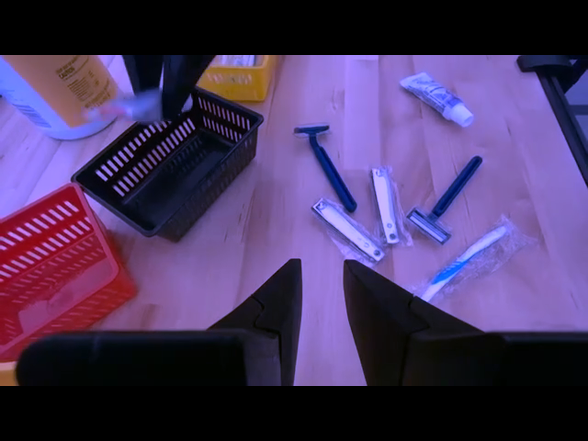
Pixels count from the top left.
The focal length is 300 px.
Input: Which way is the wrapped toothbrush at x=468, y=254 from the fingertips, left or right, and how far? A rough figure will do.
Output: right by 141 mm
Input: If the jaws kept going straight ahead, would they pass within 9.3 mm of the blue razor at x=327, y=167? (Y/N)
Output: N
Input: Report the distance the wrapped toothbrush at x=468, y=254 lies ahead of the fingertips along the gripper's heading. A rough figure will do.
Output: around 139 mm
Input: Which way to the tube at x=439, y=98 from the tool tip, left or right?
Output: right
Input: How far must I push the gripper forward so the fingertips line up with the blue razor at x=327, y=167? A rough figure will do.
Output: around 218 mm
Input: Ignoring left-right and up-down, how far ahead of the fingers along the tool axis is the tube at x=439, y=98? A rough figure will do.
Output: around 269 mm
